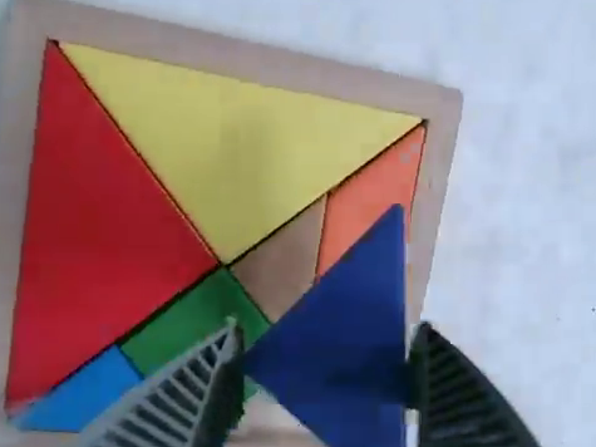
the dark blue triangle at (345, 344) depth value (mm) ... 117
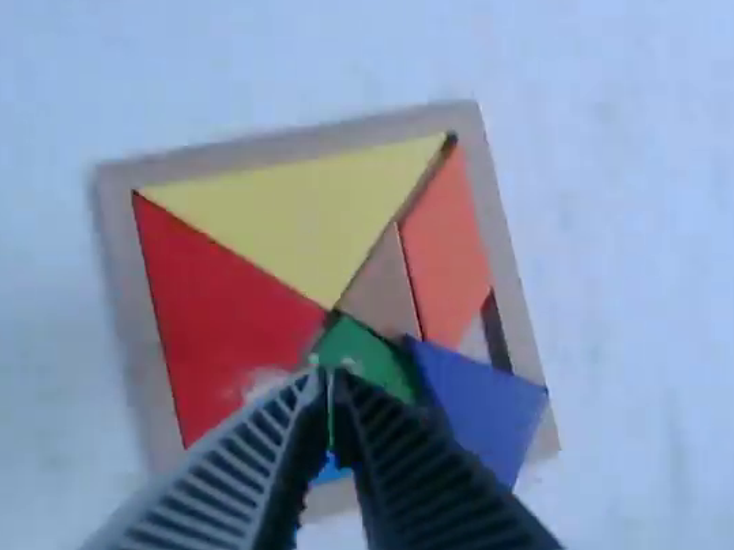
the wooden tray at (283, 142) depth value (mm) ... 193
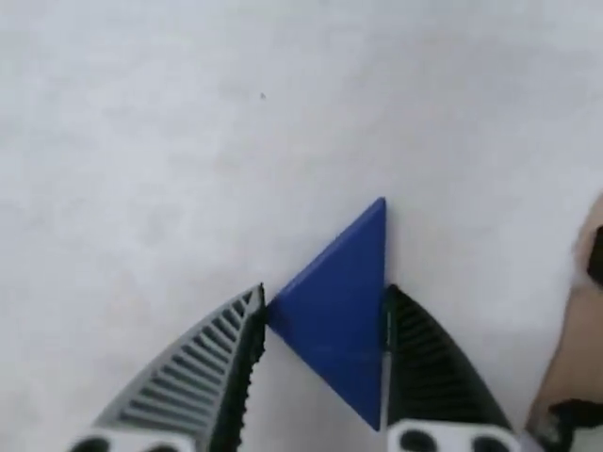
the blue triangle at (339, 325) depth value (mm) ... 116
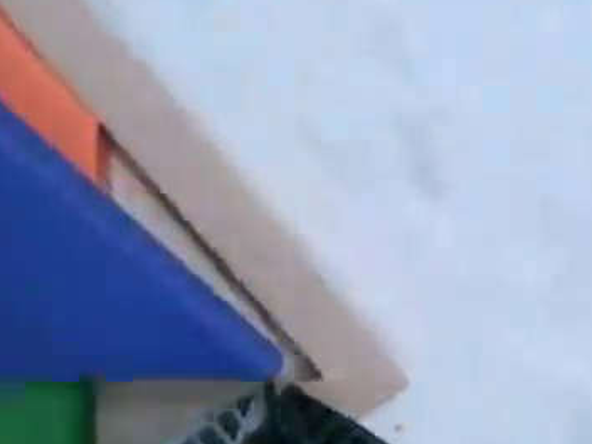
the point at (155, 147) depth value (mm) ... 110
